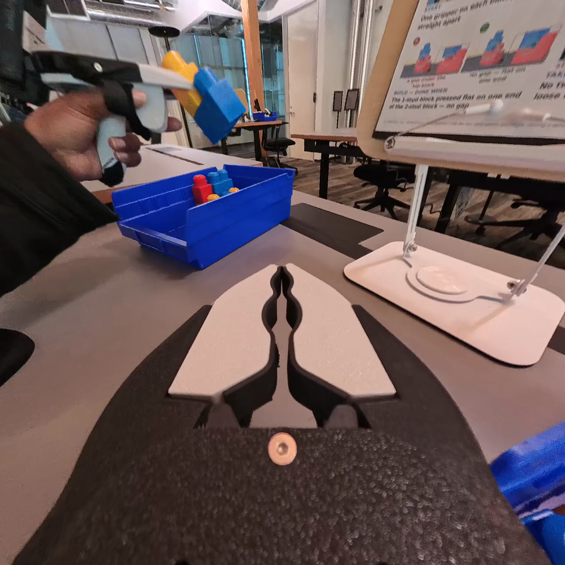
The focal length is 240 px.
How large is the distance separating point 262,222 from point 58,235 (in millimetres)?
302

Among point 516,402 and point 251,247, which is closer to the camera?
point 516,402

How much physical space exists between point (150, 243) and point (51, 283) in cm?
15.8

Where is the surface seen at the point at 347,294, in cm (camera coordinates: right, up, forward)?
(8.7, -1.6, 31.8)

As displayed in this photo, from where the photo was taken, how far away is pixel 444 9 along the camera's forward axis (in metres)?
0.237

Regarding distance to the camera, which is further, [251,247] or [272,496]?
[251,247]

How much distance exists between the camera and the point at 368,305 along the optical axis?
30.0 centimetres

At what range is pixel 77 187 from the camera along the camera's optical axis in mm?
267

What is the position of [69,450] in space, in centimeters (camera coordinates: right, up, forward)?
(-16.2, -12.8, 18.0)

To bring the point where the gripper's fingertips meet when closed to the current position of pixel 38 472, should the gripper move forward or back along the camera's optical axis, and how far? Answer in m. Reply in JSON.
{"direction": "forward", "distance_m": 0.026}

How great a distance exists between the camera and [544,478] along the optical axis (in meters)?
0.103

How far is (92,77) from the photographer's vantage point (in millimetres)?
235

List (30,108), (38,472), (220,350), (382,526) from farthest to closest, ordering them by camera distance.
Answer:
(30,108), (38,472), (220,350), (382,526)

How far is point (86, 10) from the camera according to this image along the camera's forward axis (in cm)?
436.9

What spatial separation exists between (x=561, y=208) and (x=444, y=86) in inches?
80.85

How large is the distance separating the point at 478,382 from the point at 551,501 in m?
0.093

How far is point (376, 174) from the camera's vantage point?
2.073 m

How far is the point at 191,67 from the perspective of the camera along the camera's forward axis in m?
0.280

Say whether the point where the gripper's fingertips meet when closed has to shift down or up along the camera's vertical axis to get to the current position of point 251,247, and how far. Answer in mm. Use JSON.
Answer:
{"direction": "up", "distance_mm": 58}

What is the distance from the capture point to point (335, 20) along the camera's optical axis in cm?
396.3

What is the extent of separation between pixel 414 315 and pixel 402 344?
236 mm

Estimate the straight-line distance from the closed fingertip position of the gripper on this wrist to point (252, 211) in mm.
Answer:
316

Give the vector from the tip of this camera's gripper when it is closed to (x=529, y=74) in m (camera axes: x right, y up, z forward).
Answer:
(0.204, 0.163, 0.052)

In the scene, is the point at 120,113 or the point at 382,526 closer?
the point at 382,526

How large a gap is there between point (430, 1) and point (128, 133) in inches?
14.34

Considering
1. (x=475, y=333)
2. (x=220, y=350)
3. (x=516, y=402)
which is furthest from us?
(x=475, y=333)

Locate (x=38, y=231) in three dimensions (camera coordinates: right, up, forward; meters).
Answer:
(-0.264, 0.056, 0.257)
